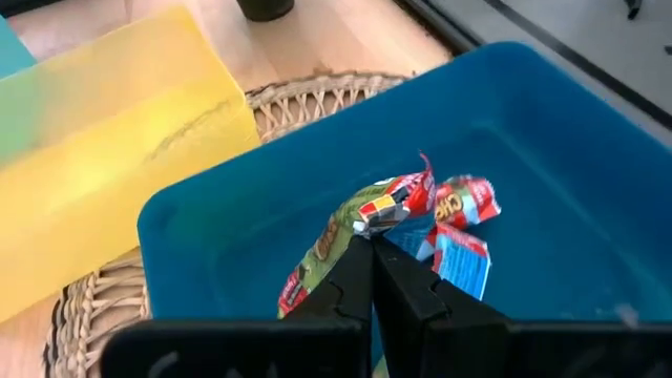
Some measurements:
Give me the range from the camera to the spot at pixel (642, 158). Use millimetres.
168 mm
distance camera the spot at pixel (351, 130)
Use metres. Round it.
0.21 m
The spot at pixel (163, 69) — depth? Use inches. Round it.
13 in
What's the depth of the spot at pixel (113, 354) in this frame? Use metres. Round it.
0.04 m
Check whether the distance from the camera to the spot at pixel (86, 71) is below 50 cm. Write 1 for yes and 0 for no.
1
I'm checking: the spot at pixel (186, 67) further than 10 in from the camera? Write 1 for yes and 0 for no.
1
